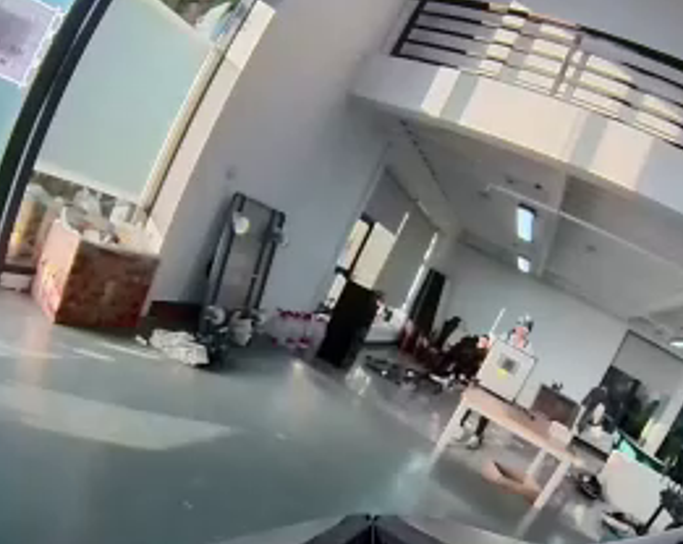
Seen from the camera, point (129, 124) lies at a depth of 2.47 meters.
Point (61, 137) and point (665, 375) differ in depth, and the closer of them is point (61, 137).
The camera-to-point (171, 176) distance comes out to 2.76 meters.
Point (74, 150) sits 2.24 meters from the camera.
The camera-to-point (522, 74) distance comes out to 3.15 meters.
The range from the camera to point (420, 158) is 5.39 meters.
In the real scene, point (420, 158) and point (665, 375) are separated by 5.40 meters, point to point.
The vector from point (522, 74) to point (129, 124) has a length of 3.11 meters.
